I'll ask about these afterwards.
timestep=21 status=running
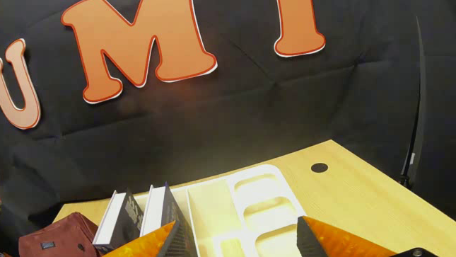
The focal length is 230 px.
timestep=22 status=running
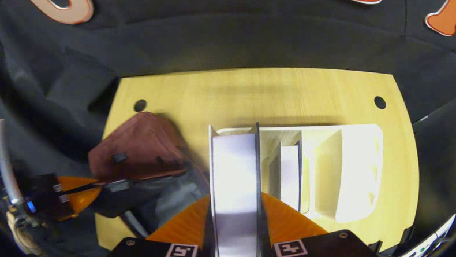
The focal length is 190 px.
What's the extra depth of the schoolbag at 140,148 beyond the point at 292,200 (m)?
Around 0.170 m, I think.
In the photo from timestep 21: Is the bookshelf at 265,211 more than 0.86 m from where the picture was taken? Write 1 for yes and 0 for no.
0
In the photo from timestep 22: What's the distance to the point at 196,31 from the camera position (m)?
I'd say 0.350 m.
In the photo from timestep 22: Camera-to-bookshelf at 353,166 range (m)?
About 0.299 m.
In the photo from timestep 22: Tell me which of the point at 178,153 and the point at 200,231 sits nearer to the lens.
Closer: the point at 200,231
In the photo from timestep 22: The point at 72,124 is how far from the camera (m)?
Its depth is about 0.529 m.
